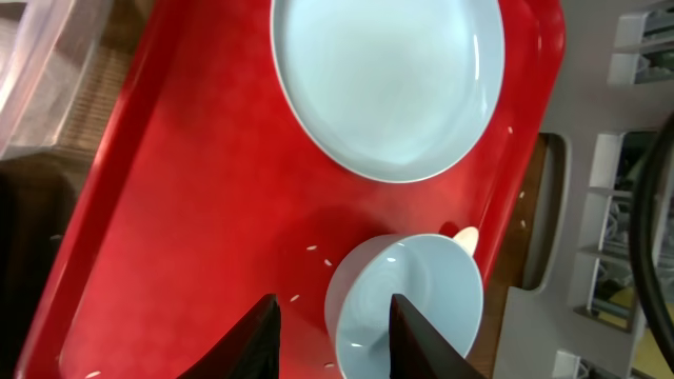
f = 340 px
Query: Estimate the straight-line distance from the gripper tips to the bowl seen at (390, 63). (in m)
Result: 0.200 metres
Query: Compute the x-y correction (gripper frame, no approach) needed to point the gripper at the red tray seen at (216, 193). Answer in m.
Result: left by 0.073 metres and down by 0.021 metres
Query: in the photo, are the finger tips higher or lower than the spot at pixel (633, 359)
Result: higher
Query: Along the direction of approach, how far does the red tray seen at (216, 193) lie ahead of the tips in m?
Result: 0.115 metres
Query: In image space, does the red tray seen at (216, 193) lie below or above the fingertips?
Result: above
